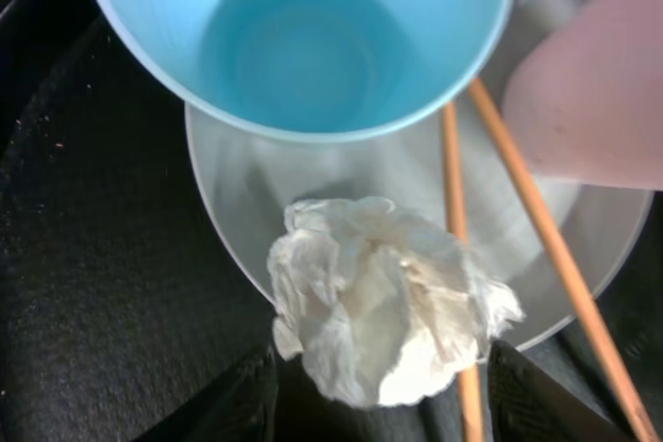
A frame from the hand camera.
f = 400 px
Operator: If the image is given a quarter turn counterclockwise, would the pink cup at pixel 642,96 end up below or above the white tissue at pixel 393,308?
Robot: above
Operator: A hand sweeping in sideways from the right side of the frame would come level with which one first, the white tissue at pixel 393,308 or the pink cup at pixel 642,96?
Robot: the pink cup
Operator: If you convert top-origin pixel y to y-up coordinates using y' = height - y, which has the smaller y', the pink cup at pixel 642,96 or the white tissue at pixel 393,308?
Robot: the white tissue
